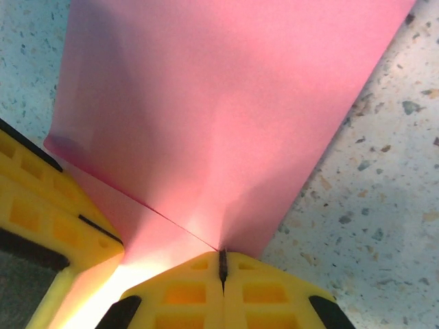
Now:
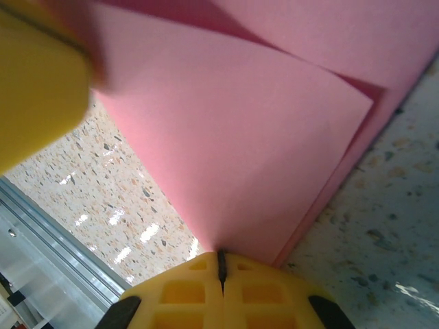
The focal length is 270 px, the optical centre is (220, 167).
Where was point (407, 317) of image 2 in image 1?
out of view
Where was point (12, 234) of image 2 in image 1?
out of view
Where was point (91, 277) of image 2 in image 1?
out of view
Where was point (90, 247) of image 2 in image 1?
out of view
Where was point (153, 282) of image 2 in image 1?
on the gripper
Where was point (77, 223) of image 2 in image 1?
out of view
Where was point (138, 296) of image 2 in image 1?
on the gripper
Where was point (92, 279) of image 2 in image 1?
out of view
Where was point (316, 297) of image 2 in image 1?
on the gripper
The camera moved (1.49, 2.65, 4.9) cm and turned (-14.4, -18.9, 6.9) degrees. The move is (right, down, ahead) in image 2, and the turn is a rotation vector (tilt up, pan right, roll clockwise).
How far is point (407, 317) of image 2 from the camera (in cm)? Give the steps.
In image 1: out of view, so can't triangulate
Depth: about 6.3 cm
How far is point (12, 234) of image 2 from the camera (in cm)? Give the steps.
In image 1: out of view, so can't triangulate
Depth: about 28.1 cm
